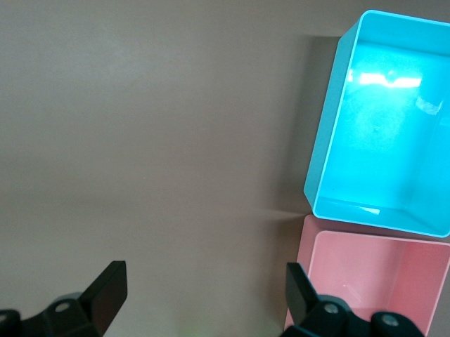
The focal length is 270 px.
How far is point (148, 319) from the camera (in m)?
0.618
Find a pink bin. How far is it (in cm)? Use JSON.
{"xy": [378, 272], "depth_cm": 58.5}
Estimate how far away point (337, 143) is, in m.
0.529
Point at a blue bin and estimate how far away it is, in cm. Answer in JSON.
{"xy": [378, 172], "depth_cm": 54.0}
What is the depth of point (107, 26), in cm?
48.5
